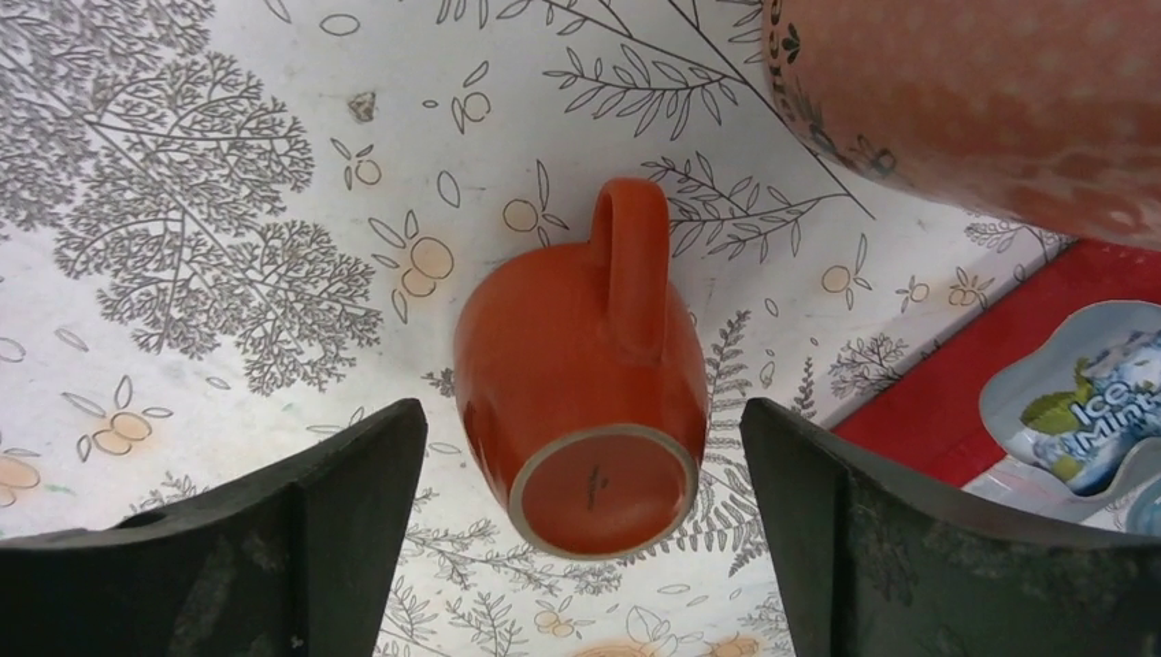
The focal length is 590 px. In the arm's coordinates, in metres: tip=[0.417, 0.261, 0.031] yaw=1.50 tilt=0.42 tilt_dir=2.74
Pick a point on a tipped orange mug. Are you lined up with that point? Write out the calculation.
Tipped orange mug: at (581, 397)
Where the gripper would land: (582, 407)
Gap right in the picture ≈ -0.005 m
Gap up in the picture ≈ 0.024 m
Picture right, in the arm's axes = (cos(yaw), sin(yaw)) = (cos(1.50), sin(1.50)) = (0.071, 0.997)
Picture up, in the arm's axes = (-sin(yaw), cos(yaw)) = (-0.997, 0.071)
Move = gap right * picture right + gap up * picture up = -0.005 * (0.071, 0.997) + 0.024 * (-0.997, 0.071) = (-0.024, -0.003) m
Target = tip + move = (0.417, 0.261) + (-0.024, -0.003) = (0.393, 0.258) m
Distance to move = sqrt((-0.024)^2 + (-0.003)^2) = 0.024 m
Lined up (within 0.02 m)? 0.024 >= 0.02, so no
